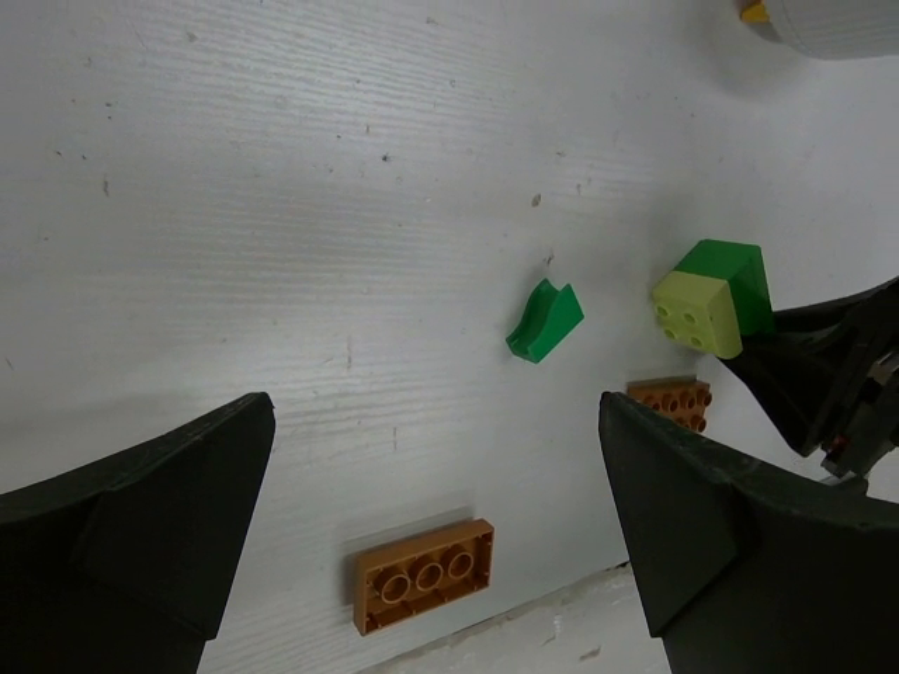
For the yellow-green lego @ column 694, row 305, what's the left/right correction for the gripper? No need to be exact. Answer: right 12 cm
fingertips to the orange-brown lego @ column 410, row 576 under 15 cm? (Y/N) Answer: Y
In the approach direction, what's the distance between the fingertips and the yellow-green lego @ column 694, row 305? No need to be exact. Answer: about 10 cm
